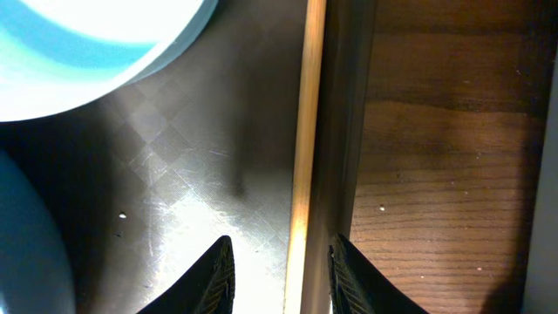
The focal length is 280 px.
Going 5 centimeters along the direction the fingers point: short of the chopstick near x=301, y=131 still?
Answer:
No.
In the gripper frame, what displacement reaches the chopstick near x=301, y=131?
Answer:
0.9 centimeters right; 3.5 centimeters up; 3.0 centimeters forward.
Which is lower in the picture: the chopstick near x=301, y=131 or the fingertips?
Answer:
The fingertips.
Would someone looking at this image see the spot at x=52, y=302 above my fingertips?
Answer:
No.
